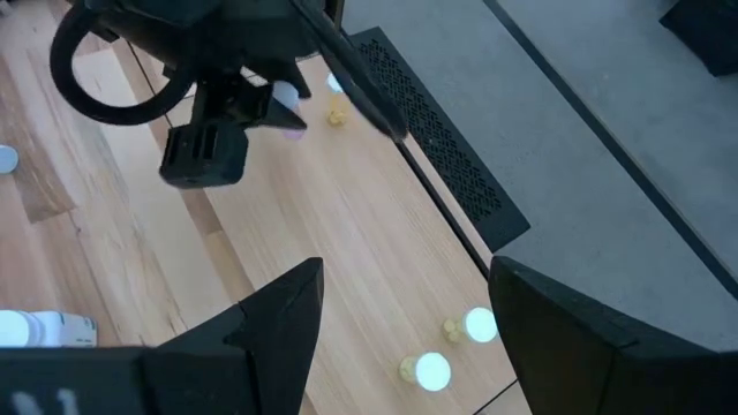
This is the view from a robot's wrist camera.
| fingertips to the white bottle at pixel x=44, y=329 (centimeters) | 30.7 |
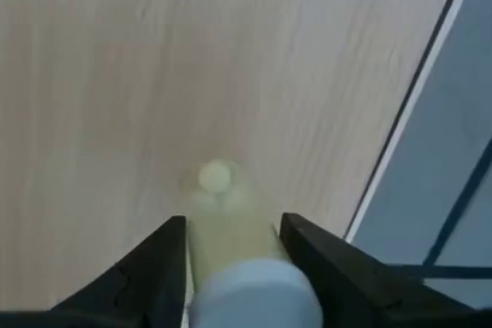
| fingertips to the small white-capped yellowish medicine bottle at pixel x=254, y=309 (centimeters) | 3.7 |
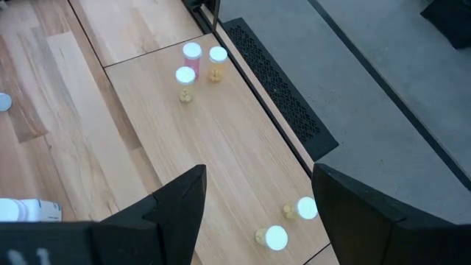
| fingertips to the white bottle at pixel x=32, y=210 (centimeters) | 30.8 |
